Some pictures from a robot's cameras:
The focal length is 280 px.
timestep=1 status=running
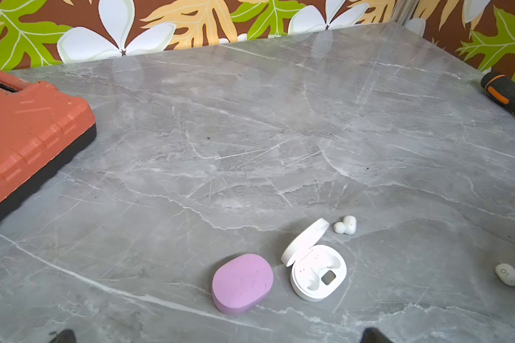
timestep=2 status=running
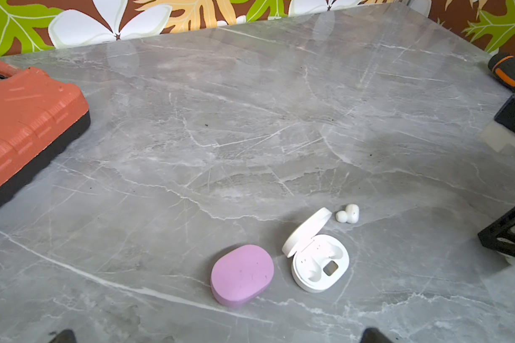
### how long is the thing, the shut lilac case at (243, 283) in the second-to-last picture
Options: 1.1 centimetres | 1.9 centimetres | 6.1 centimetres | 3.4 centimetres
6.1 centimetres

